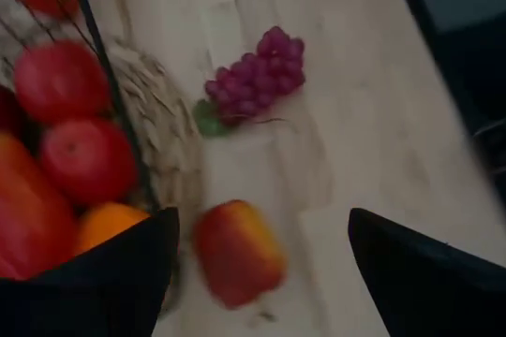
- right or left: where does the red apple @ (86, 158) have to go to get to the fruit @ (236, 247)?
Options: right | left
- right
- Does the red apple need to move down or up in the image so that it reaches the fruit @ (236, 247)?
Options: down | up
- down
